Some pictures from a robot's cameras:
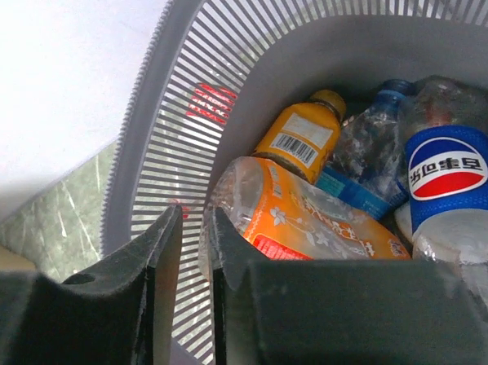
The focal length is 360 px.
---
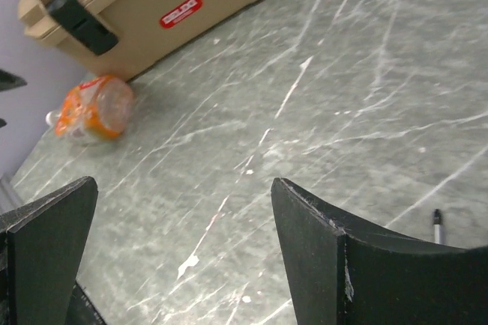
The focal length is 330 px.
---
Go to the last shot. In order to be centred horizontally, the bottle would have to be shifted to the right.
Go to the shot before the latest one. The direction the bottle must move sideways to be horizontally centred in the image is left.
